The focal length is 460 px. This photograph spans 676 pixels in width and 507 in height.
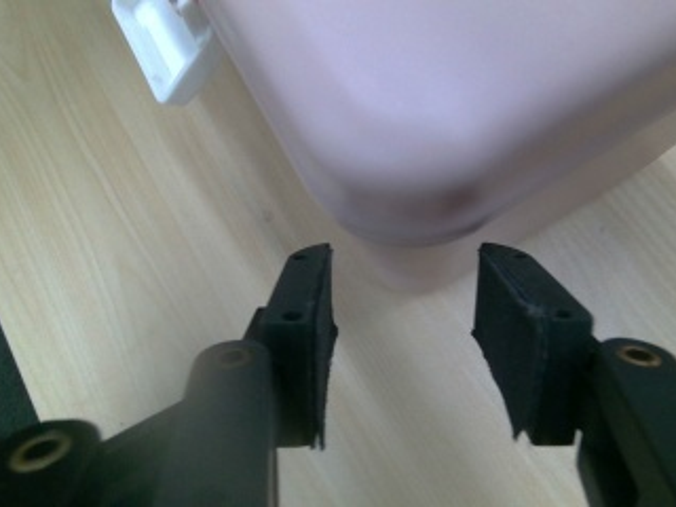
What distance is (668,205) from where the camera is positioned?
0.205 m

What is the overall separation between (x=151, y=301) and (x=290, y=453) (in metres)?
0.104

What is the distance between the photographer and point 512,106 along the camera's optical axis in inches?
3.58

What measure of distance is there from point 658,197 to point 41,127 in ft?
1.092

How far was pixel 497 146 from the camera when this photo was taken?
9.2 cm

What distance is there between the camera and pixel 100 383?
9.30 inches

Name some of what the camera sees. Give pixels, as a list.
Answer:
- latch (165, 49)

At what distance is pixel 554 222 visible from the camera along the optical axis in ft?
0.697

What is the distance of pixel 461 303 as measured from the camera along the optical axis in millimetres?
212

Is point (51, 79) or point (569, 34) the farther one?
point (51, 79)

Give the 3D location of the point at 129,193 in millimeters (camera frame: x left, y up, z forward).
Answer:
(113, 33, 256)

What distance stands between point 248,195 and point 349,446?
0.439 ft

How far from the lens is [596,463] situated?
67mm

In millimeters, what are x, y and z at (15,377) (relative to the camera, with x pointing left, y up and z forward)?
(232, -89, 344)

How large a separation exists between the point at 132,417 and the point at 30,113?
7.38 inches

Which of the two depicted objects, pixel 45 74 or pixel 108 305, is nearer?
pixel 108 305

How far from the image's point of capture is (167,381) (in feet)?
0.755

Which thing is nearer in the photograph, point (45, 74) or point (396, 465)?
point (396, 465)
